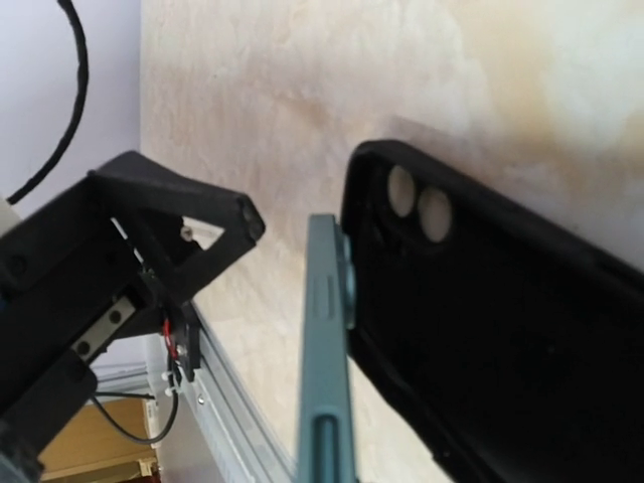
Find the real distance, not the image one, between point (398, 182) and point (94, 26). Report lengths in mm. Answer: About 553mm
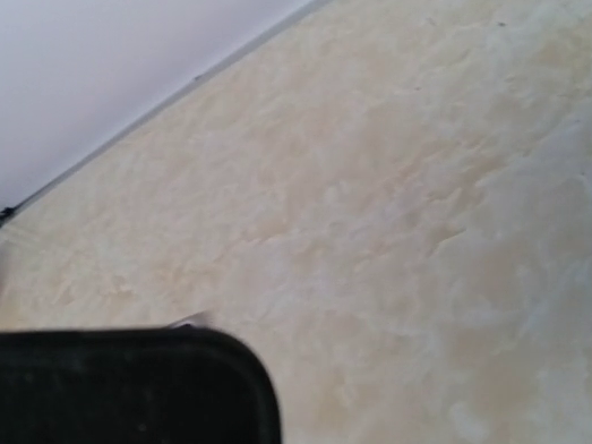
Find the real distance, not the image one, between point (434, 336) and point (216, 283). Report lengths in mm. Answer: About 200mm
